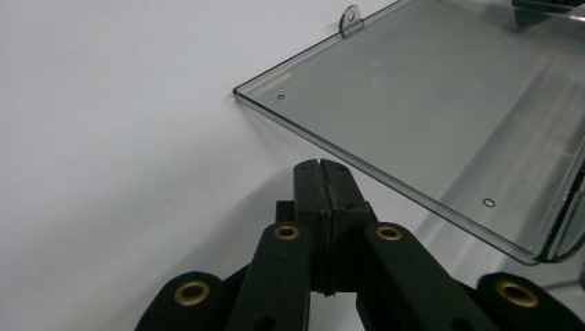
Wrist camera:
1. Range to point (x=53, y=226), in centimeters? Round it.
10 centimeters
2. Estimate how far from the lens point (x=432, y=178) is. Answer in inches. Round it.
5 inches
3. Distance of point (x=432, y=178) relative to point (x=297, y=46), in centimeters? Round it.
10 centimeters
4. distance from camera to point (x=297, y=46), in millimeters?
169 millimeters
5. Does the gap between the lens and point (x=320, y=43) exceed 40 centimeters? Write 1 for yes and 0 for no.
0
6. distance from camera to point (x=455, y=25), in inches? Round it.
8 inches
